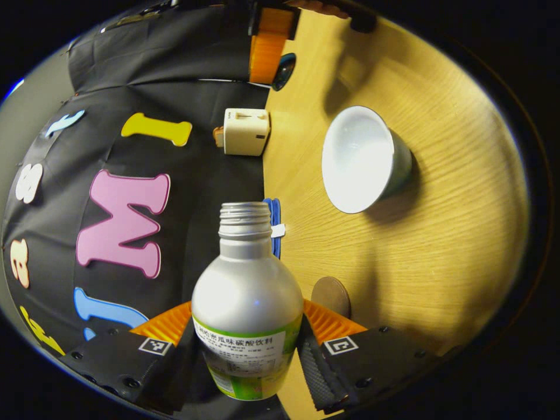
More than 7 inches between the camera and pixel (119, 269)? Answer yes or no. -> yes
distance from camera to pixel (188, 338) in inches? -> around 2.6 inches
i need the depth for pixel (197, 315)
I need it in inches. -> around 2.9 inches
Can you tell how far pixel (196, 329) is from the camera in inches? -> around 3.0 inches
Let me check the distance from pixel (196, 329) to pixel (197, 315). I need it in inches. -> around 0.6 inches
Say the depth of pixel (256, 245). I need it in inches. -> around 3.3 inches
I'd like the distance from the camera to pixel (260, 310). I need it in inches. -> around 2.7 inches
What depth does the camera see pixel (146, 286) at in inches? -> around 14.3 inches
